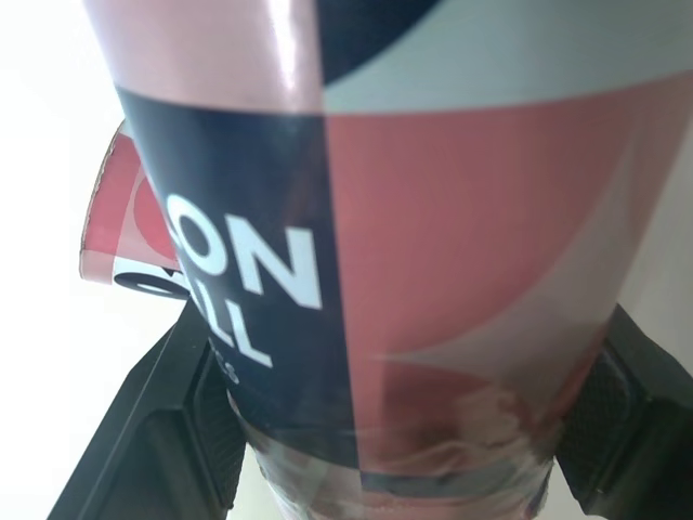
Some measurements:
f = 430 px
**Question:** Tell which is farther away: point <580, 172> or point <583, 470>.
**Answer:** Looks like point <583, 470>.

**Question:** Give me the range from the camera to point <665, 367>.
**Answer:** Looks like 2.4 in.

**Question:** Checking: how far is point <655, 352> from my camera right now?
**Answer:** Somewhere near 2.5 in.

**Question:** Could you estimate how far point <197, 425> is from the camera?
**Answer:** 2.4 in or so.

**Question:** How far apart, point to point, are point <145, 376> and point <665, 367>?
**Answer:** Somewhere around 3.0 in.

